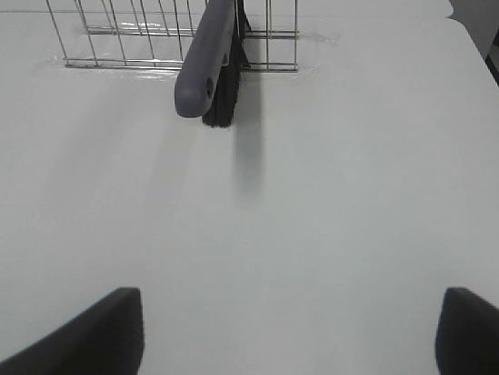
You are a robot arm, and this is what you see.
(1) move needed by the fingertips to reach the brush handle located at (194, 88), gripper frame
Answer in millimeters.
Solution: 68 mm to the left, 29 mm up and 256 mm forward
